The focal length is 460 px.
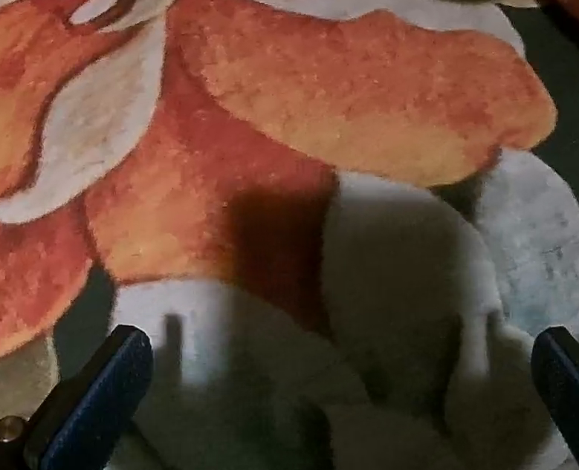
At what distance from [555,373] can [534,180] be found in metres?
0.101

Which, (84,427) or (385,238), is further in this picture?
(385,238)

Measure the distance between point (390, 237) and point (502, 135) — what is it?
0.225 feet

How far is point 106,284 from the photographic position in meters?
0.141

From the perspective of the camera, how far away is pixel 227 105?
15.9 centimetres

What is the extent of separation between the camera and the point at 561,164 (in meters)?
0.171

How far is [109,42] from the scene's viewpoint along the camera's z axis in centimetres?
15.9

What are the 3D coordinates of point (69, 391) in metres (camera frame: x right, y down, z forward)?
(-0.047, 0.033, 0.084)

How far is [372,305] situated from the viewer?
14.9 cm

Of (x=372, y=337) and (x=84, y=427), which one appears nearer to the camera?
(x=84, y=427)

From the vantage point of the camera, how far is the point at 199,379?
0.451 feet

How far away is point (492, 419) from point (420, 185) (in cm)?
9.1

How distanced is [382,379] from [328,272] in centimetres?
4.0

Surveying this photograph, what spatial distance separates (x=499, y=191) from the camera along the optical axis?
0.538 ft

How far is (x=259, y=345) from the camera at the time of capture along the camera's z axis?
14.2cm

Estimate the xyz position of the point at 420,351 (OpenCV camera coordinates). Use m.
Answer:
(0.043, 0.040, 0.147)

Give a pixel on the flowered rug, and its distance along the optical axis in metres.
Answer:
(215, 93), 0.159 metres

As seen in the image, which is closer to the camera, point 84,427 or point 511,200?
point 84,427
